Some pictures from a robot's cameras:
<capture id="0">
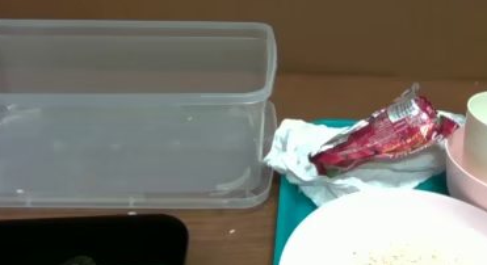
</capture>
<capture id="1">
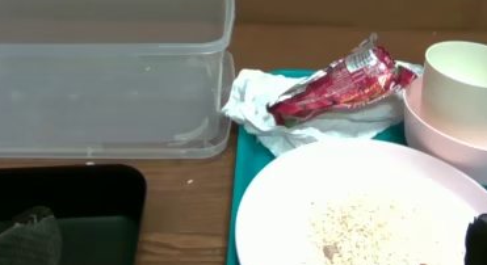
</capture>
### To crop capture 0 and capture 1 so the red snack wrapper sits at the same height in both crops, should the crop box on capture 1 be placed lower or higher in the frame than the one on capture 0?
higher

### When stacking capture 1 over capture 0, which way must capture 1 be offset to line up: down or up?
down

